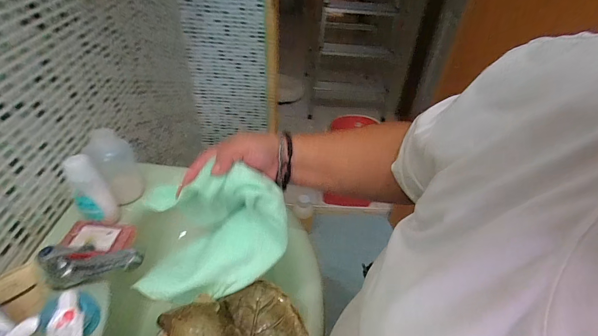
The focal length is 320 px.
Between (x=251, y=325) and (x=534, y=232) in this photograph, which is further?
(x=251, y=325)

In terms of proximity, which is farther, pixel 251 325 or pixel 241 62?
pixel 241 62

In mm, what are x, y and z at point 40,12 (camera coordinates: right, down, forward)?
(-345, -208, 454)

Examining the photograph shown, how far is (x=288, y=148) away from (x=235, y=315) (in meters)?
0.205

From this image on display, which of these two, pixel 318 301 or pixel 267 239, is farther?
pixel 318 301

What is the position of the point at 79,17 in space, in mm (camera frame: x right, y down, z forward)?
(-347, -238, 534)

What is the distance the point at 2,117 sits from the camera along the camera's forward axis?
0.399 meters

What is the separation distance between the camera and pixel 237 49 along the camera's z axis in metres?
1.044

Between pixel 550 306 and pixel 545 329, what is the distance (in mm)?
11

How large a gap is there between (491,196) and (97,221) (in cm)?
49.8

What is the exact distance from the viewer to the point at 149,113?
771 mm

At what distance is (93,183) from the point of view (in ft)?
1.478

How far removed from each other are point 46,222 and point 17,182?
3.16 inches

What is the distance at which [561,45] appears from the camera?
0.194m

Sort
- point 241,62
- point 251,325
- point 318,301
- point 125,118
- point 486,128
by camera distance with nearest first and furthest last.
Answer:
point 486,128 < point 251,325 < point 318,301 < point 125,118 < point 241,62

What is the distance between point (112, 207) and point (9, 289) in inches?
6.47

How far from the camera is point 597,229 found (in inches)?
5.64

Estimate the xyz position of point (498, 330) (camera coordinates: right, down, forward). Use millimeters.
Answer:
(102, 83, 156)

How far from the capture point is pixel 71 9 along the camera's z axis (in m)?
0.520

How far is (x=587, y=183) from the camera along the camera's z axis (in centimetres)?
15.1

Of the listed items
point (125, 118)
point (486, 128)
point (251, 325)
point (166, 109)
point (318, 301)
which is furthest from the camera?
point (166, 109)

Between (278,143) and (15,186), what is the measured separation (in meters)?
0.337

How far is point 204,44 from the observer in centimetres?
103.3
